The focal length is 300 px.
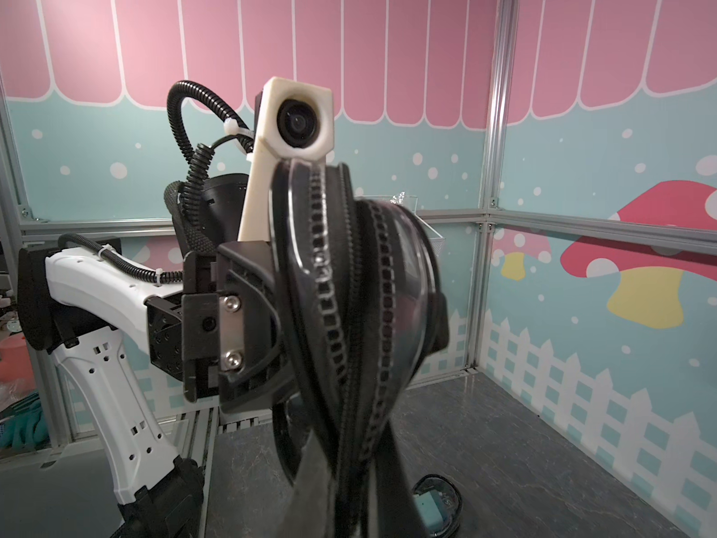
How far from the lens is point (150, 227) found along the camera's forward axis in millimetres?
560

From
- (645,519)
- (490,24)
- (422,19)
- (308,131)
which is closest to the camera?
(308,131)

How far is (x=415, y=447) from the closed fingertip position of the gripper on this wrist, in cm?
62.5

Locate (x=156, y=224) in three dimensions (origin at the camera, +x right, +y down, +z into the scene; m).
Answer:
(-0.394, -0.080, 0.561)

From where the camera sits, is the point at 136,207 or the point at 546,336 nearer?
the point at 136,207

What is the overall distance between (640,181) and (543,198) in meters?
0.179

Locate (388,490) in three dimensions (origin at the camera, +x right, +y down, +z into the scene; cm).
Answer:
(0.6, 4.3, 6.5)

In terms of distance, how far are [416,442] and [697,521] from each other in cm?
44.2

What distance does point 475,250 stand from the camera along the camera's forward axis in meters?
0.890

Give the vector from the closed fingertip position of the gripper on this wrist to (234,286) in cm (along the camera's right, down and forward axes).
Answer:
(-4.6, -4.2, 2.3)

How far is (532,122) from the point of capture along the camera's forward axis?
73.3 cm

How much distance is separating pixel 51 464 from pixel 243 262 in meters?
0.786

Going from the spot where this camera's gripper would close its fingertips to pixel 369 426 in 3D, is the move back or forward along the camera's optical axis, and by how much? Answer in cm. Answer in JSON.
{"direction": "back", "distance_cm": 3.0}

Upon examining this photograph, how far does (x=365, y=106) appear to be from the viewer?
0.683 m

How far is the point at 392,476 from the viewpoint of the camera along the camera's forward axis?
0.068 metres

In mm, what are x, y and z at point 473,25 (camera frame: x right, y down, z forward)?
(279, -556, 738)

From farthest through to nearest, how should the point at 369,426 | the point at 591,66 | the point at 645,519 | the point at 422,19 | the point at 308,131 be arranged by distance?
1. the point at 422,19
2. the point at 591,66
3. the point at 645,519
4. the point at 308,131
5. the point at 369,426

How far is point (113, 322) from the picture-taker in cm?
28.4

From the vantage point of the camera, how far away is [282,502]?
513 millimetres

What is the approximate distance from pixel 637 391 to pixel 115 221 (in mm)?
1013

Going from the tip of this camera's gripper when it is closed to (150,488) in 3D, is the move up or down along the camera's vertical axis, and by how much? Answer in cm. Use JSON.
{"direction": "down", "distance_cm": 20.0}

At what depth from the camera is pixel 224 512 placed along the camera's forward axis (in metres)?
0.493

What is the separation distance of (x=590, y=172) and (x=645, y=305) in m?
0.255

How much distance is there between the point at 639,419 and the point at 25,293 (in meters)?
0.945

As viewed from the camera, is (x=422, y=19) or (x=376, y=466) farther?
(x=422, y=19)

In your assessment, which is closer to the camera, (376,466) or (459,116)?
(376,466)

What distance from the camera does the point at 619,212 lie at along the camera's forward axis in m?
0.587
